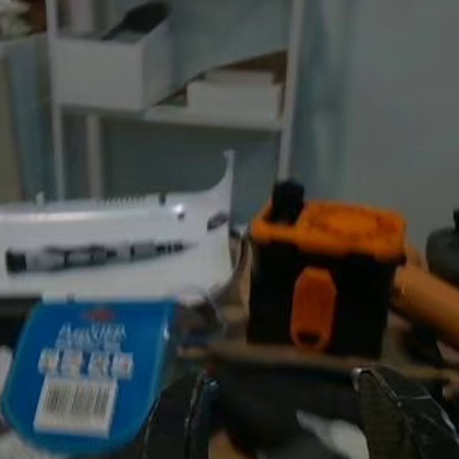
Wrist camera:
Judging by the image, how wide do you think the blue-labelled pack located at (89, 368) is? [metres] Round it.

about 0.07 metres

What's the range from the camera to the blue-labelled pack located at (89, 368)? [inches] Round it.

about 11 inches

